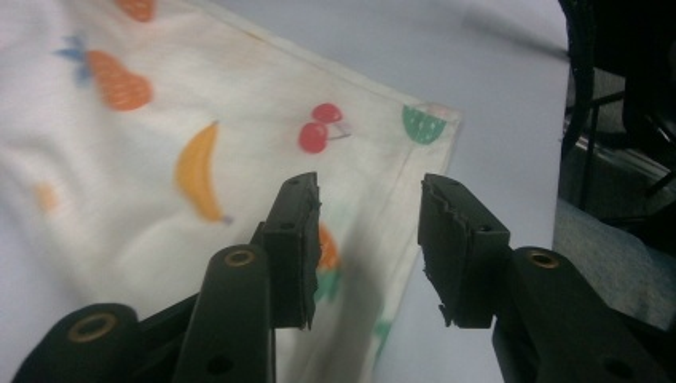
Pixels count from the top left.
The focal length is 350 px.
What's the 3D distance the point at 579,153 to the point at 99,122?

Around 1227 millimeters

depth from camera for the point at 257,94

Around 168 millimeters

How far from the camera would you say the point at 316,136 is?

Around 164 millimeters

